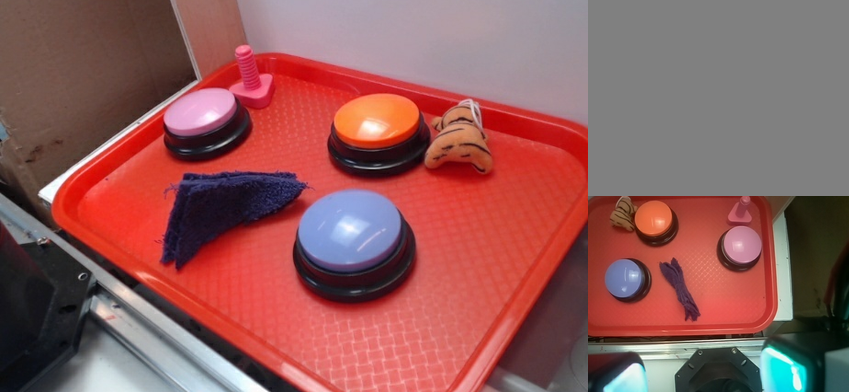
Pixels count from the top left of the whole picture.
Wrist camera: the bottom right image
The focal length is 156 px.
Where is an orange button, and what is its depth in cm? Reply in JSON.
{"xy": [655, 220], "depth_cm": 25.9}
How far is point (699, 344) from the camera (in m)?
0.281
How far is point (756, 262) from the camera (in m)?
0.286
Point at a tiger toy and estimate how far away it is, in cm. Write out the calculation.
Pixel: (623, 213)
Endpoints: (620, 226), (630, 199)
Apparent span = √((630 − 620)² + (226 − 199)²) = 29 px
True span ≈ 5.2 cm
Depth = focal length × true span / apparent span = 156 × 5.2 / 29 = 28.0 cm
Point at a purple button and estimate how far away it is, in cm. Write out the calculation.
Pixel: (627, 279)
Endpoints: (624, 259), (624, 299)
Apparent span = 299 − 259 = 40 px
True span ≈ 6.9 cm
Depth = focal length × true span / apparent span = 156 × 6.9 / 40 = 26.9 cm
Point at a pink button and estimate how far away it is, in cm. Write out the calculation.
Pixel: (740, 246)
Endpoints: (741, 225), (741, 264)
Apparent span = 264 − 225 = 39 px
True span ≈ 6.8 cm
Depth = focal length × true span / apparent span = 156 × 6.8 / 39 = 27.2 cm
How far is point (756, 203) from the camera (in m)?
0.298
